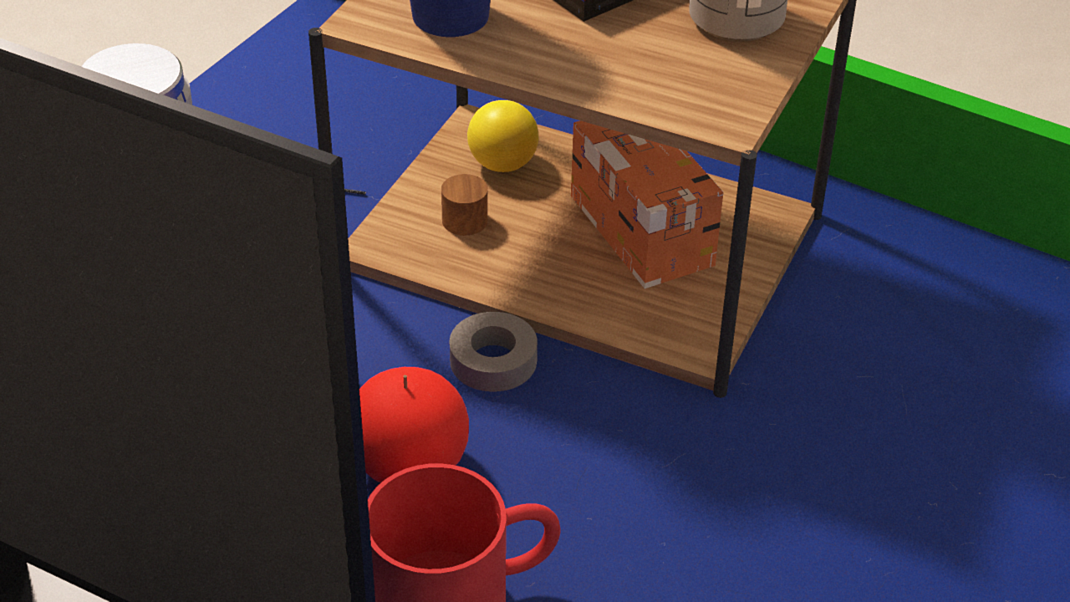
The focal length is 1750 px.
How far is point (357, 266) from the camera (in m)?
1.318
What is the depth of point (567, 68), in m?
1.158
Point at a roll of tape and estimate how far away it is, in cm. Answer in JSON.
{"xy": [493, 368], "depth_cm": 122.4}
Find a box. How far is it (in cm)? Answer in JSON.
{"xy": [646, 202], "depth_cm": 125.9}
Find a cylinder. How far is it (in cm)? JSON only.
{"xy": [464, 204], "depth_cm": 132.1}
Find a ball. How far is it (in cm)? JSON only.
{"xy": [502, 135], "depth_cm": 136.0}
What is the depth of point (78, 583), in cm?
100.1
